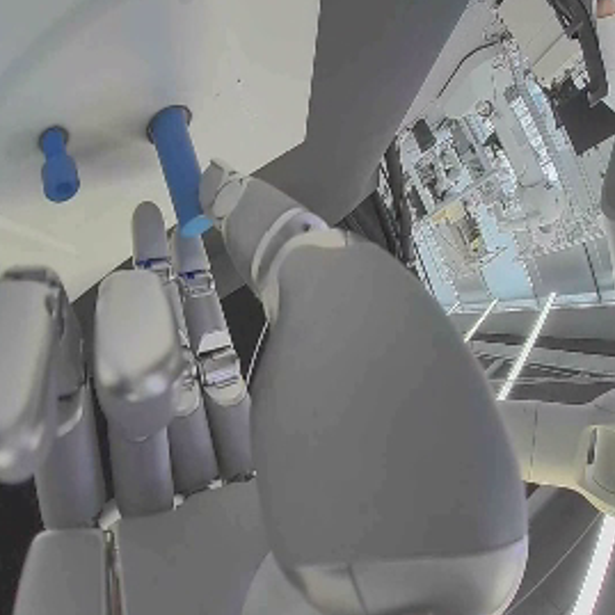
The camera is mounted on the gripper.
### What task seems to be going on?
Grasping or handling a blue peg

### Find the distance between the blue peg seen at (174,165) and the camera. A rough figure will do.
That's 4 inches.

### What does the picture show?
A grey robotic hand reaches toward one of two blue pegs sticking out of a white surface, with cluttered equipment and bright light strips in the background.

### I need to know: is the spot at (78,296) nearer the camera than the spot at (67,234) is?
No

### At what distance from the camera does the spot at (478,83) appear? A rough figure will do.
It's about 94 inches away.

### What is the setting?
An indoor lab or workshop

